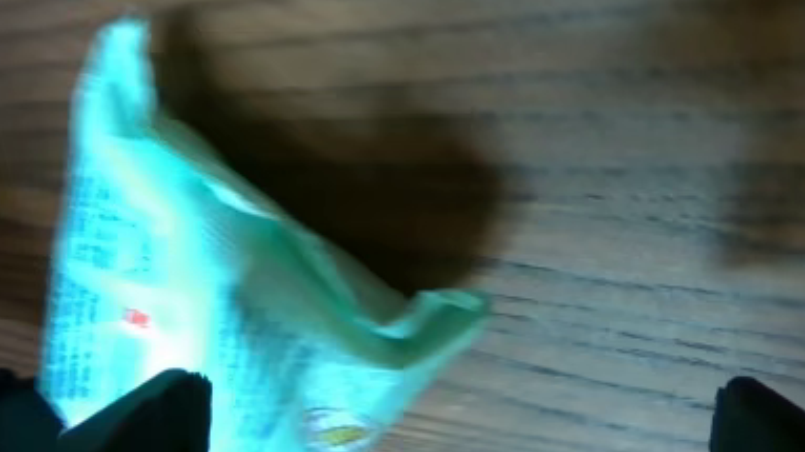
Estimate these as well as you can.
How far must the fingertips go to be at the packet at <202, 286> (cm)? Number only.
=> 4.6
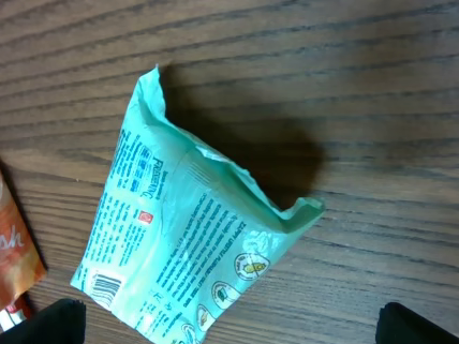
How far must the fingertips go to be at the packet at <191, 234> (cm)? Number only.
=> 4.1
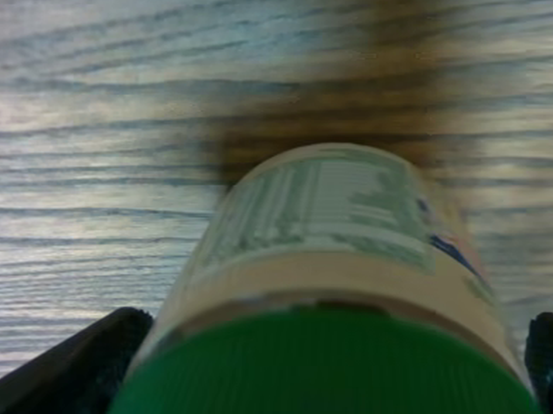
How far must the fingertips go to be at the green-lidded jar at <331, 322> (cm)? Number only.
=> 4.1
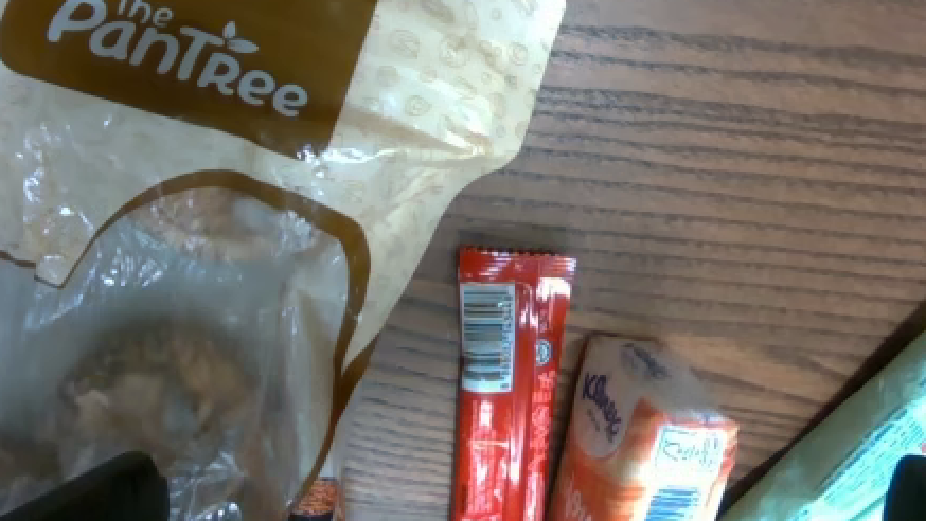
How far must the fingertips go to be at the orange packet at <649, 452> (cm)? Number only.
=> 8.4
